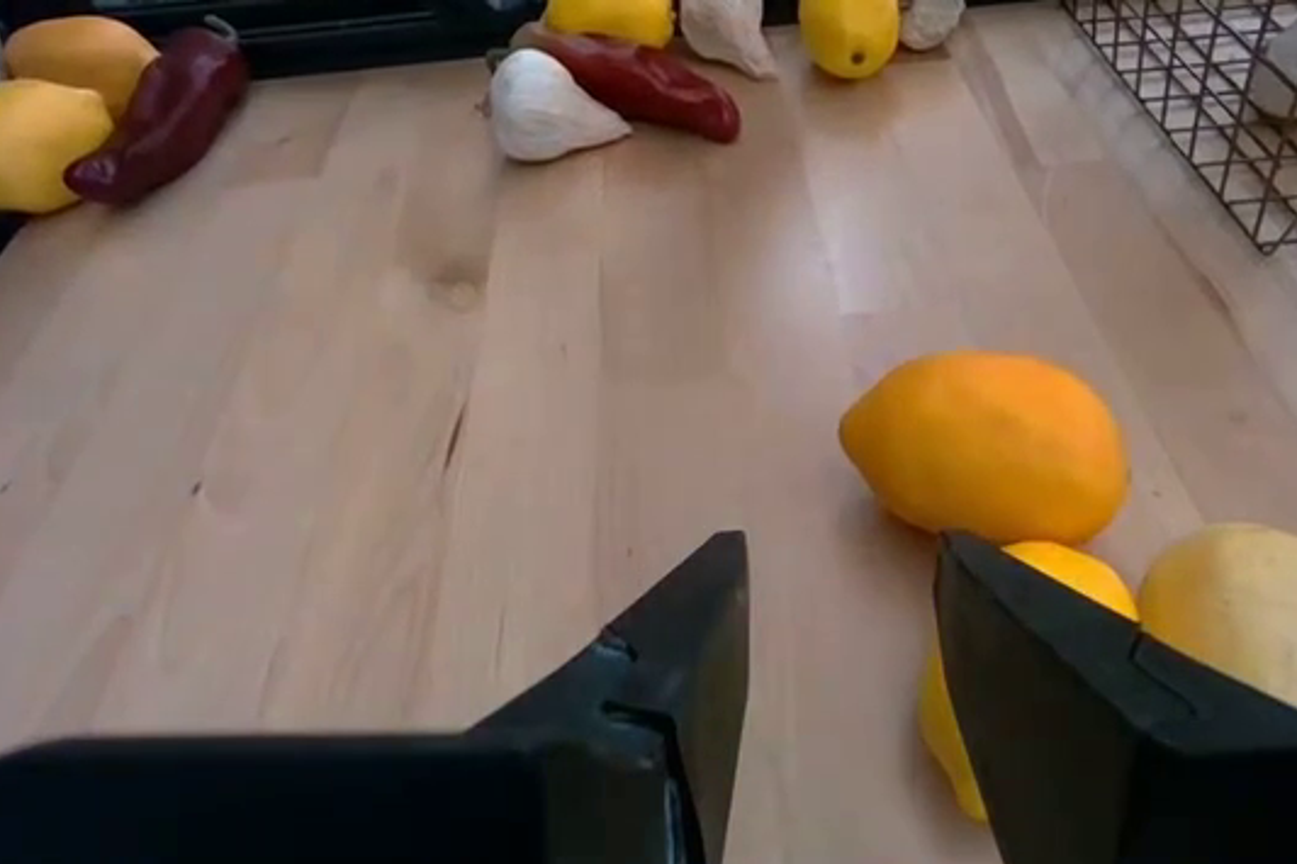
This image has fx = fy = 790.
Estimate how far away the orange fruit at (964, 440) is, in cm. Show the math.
True size ≈ 7.8 cm
Opposite edges: (840, 423), (1127, 464)
Size in pixels = √((1127 − 840)² + (464 − 423)²) = 290 px
Depth = focal length × true size / size in pixels = 790 × 7.8 / 290 = 21.2 cm
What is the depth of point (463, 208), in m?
0.36
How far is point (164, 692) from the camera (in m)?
0.22
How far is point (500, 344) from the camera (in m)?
0.31
